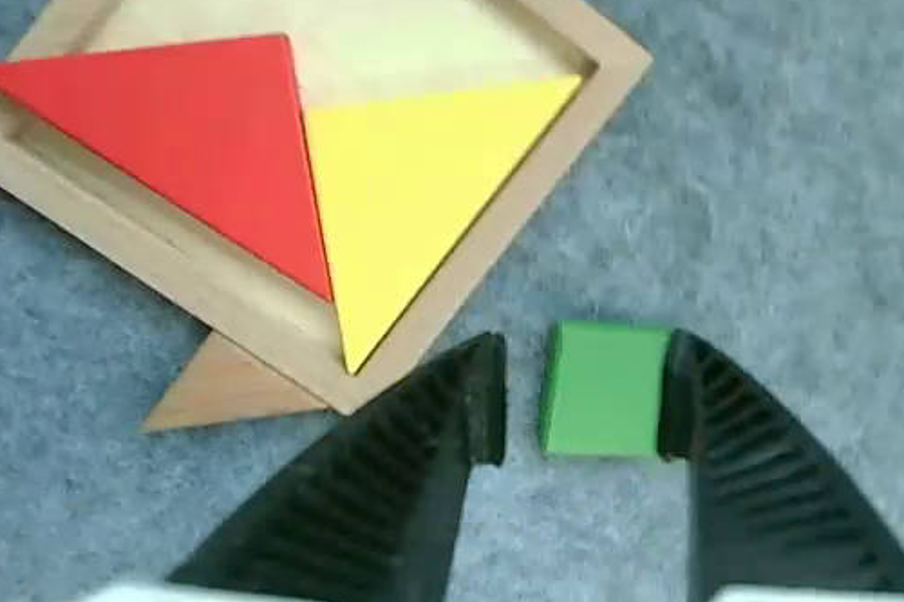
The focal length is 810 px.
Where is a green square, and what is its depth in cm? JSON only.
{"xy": [606, 395], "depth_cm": 21.3}
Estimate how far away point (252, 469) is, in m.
0.218
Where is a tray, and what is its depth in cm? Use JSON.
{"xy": [617, 58], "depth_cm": 20.4}
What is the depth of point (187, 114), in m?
0.195
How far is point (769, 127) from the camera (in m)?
0.218
